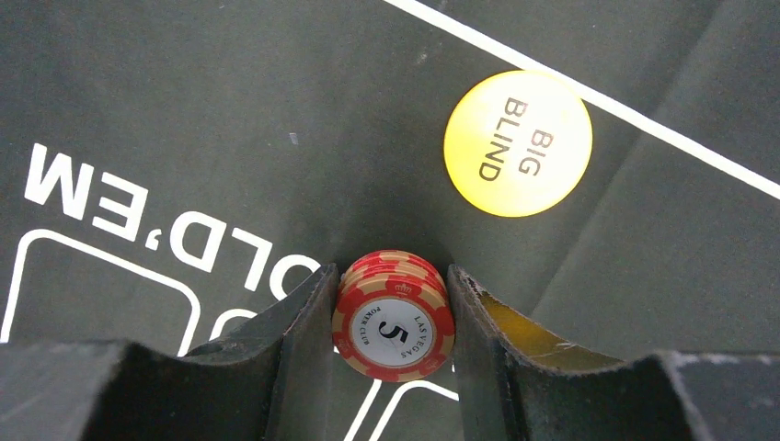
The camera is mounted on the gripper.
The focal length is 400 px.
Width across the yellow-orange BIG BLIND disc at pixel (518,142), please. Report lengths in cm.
I'd estimate 4.9 cm.

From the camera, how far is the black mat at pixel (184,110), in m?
It's 0.136 m away.

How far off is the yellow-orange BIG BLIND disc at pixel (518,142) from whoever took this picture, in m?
About 0.133 m.

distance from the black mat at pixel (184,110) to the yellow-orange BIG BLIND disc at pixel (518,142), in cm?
About 11.4 cm apart.

